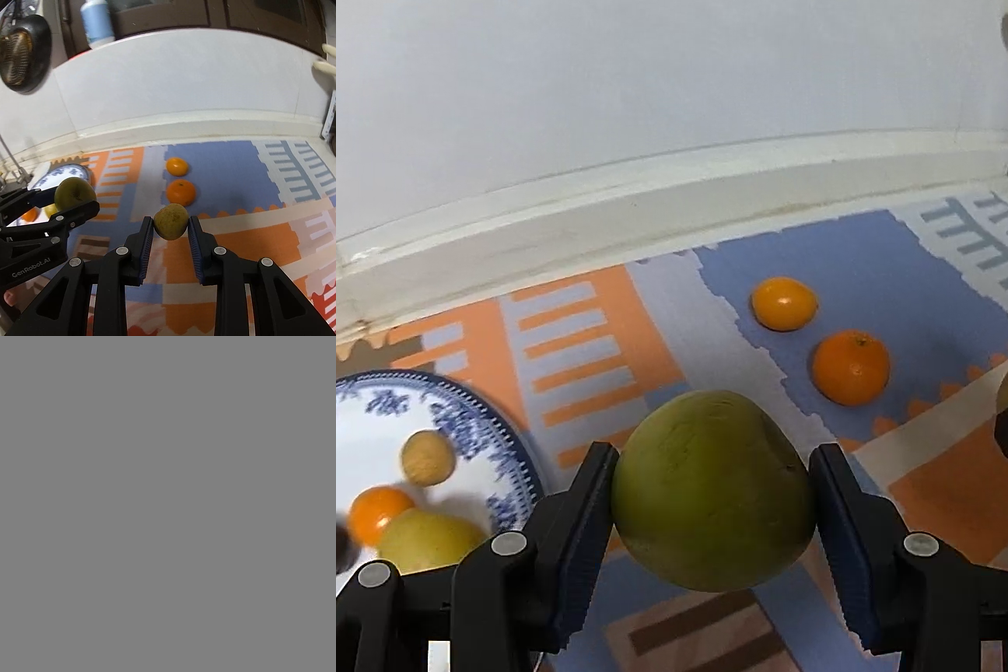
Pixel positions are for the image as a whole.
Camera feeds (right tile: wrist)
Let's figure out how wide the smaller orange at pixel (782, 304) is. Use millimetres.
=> Something like 40 mm.
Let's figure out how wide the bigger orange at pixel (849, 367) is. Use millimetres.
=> Something like 41 mm.
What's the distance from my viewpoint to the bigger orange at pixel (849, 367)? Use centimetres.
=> Somewhere near 22.9 cm.
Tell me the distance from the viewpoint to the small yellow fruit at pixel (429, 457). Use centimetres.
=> That's 18.3 cm.
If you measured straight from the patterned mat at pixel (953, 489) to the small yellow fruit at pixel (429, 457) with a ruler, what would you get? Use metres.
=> About 0.250 m.
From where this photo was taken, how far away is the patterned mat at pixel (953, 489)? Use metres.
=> About 0.207 m from the camera.
